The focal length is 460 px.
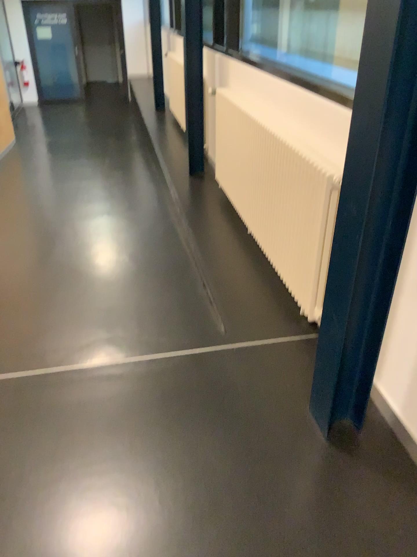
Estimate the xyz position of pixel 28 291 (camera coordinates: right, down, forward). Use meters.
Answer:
(-1.13, 0.12, 2.91)

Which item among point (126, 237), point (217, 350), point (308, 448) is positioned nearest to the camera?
point (308, 448)

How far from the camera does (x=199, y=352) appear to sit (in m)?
2.29

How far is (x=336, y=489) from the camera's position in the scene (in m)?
1.61

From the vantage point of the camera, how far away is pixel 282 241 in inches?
98.4

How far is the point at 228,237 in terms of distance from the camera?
3389mm

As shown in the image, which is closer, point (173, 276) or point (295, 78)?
point (295, 78)

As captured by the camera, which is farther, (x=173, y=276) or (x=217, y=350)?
(x=173, y=276)

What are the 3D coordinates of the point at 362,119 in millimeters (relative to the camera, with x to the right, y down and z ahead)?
(431, -424, 1282)

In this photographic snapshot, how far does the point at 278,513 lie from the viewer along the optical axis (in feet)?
5.03

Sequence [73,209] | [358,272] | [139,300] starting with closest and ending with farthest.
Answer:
[358,272], [139,300], [73,209]

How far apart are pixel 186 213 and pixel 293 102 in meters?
1.56

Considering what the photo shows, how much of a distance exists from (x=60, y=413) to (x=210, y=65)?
3.27 m

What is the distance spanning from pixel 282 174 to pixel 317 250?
57cm

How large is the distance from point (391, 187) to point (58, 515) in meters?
1.49

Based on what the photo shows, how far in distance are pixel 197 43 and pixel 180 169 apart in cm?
117

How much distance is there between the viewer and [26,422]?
6.24ft

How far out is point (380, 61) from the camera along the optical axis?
1.20 metres

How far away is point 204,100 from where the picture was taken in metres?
4.15

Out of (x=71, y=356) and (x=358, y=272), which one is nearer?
(x=358, y=272)

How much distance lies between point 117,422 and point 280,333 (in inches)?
37.6

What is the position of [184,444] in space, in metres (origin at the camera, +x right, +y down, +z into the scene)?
(-0.09, 0.66, 1.79)

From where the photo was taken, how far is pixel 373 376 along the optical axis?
189cm
